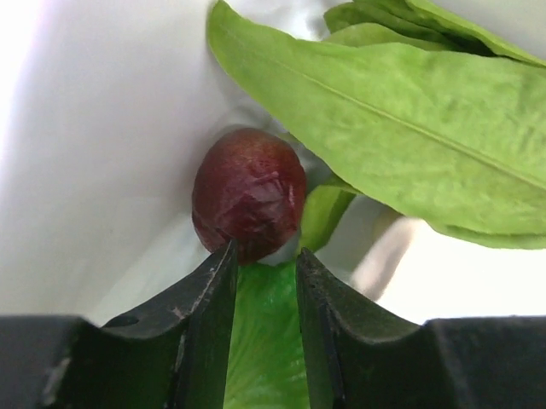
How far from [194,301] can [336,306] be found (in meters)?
0.033

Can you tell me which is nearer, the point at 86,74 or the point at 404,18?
the point at 404,18

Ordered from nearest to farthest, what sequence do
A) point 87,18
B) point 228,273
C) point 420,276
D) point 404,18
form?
point 228,273
point 404,18
point 87,18
point 420,276

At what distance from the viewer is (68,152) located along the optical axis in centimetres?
18.9

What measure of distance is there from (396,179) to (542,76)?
0.059 metres

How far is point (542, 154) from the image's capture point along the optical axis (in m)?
0.132

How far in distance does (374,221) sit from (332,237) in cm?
2.4

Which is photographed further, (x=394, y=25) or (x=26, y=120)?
(x=26, y=120)

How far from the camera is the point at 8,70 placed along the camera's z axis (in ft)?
0.579

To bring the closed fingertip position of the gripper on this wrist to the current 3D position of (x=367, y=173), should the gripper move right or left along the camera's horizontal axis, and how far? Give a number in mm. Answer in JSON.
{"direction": "right", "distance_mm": 40}

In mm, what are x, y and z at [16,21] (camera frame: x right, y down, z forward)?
(-120, -86, 170)

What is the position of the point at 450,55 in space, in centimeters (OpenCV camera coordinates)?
(6.2, -5.2, 12.9)

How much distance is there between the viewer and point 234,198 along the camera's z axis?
155mm

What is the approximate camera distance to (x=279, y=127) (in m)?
0.195

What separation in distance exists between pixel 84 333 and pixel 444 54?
0.139 meters

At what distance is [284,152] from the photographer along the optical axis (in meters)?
0.165

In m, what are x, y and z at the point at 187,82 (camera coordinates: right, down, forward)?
(-0.043, -0.062, 0.186)

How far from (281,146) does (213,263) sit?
69 mm

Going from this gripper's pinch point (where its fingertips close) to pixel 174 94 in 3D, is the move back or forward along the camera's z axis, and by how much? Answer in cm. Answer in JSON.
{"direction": "forward", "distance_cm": 3.8}

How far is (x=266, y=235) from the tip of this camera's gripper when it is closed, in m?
0.014

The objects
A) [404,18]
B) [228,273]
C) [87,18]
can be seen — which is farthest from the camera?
[87,18]

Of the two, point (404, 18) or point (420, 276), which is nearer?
point (404, 18)

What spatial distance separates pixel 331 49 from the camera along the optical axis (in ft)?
0.428

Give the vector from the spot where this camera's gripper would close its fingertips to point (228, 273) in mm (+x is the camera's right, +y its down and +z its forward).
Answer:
(-11, 1, -33)

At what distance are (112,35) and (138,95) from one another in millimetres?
30

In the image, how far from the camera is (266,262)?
0.174 m

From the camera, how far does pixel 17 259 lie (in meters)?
0.199
